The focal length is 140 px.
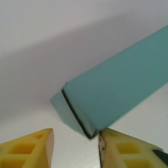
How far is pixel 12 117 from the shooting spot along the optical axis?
17.0 centimetres

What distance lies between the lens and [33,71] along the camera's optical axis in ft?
0.615

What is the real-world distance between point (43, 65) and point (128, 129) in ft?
0.521

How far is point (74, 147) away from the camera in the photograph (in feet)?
0.610

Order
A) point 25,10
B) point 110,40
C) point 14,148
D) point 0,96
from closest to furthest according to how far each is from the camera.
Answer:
point 14,148
point 0,96
point 25,10
point 110,40

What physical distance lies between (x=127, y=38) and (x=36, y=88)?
0.176 meters

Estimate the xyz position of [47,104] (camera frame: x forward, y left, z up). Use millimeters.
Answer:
(185, 51, -28)

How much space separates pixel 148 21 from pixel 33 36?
0.697 ft

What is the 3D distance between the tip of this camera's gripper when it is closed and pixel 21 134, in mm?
112

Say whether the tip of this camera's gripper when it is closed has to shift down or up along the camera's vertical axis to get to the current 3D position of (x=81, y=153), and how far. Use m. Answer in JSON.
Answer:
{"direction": "down", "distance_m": 0.061}

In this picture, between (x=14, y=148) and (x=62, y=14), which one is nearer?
(x=14, y=148)

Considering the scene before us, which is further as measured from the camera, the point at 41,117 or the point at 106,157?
the point at 41,117

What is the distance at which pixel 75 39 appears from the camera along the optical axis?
0.706 ft

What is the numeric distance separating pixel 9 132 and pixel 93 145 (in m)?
0.114

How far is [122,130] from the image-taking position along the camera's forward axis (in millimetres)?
212

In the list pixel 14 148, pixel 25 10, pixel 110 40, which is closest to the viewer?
pixel 14 148

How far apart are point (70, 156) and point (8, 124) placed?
3.60 inches

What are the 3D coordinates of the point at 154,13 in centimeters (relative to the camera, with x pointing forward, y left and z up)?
(27.5, -13.8, 13.6)

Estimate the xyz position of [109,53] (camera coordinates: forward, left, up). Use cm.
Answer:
(22.9, -4.2, 5.1)

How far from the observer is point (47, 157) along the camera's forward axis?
0.080m

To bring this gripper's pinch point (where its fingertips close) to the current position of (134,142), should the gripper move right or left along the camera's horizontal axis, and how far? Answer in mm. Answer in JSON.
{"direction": "right", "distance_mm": 31}

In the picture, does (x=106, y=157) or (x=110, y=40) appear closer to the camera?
(x=106, y=157)

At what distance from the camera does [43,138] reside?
73mm

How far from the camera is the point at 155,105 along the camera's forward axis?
9.35 inches

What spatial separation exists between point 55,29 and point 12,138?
0.542 feet

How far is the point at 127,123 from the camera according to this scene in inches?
8.51

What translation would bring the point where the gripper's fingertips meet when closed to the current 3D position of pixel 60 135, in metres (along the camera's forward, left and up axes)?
(0.091, 0.027, -0.035)
